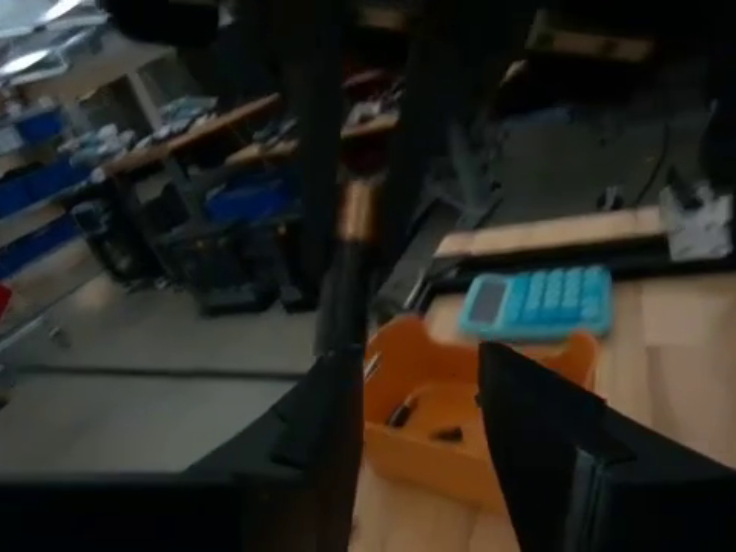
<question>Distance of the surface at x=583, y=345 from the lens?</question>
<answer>382 mm</answer>
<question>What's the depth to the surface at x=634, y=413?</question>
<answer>398 mm</answer>
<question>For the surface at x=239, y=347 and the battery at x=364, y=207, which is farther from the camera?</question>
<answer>the surface at x=239, y=347</answer>
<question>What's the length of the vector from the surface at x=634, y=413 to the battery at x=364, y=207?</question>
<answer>365 mm</answer>
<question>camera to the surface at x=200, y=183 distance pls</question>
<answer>3312 mm</answer>
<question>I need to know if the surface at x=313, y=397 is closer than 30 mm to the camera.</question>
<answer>no</answer>
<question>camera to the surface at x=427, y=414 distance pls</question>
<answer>471 mm</answer>
